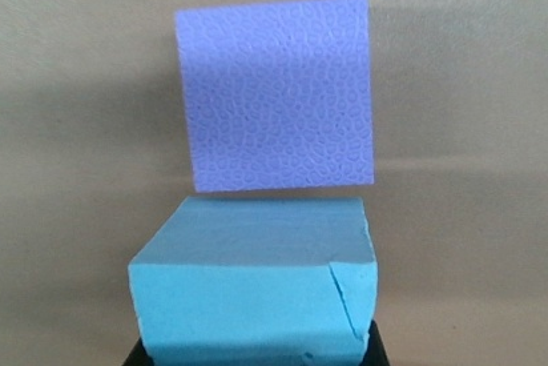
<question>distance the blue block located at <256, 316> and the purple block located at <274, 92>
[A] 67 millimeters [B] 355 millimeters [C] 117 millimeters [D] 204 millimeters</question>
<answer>A</answer>
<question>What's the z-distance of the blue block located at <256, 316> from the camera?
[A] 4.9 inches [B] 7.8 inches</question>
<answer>A</answer>
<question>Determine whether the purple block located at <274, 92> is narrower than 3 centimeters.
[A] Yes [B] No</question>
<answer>B</answer>
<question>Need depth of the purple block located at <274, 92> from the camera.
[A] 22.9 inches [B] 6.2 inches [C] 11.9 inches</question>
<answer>B</answer>
